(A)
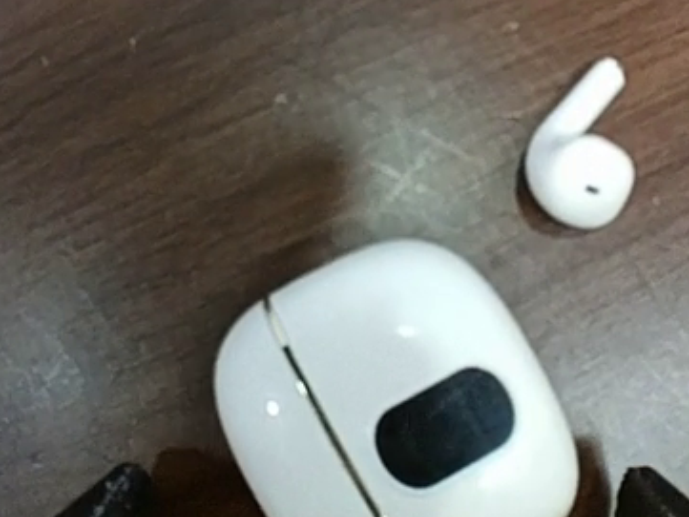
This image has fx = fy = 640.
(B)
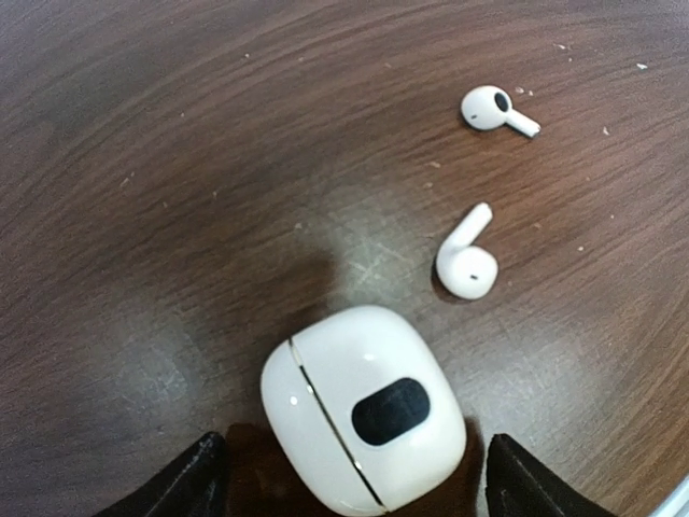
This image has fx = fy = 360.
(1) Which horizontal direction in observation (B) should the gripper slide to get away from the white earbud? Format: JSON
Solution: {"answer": "left"}
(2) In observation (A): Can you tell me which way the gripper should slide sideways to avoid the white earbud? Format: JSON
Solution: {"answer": "left"}
